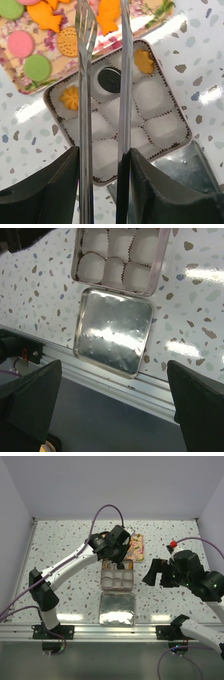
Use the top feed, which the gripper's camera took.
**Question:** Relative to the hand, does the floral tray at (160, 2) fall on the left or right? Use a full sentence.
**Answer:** Compared with the jaws, the floral tray at (160, 2) is off to the right.

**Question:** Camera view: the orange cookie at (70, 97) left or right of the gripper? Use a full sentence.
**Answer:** To bring the tool in line with the orange cookie at (70, 97), nudge it left.

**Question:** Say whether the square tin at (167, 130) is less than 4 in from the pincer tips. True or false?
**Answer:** false

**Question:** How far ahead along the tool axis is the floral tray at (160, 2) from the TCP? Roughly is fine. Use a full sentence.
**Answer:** For the fingertips to be even with the floral tray at (160, 2), the arm must advance 11 in.

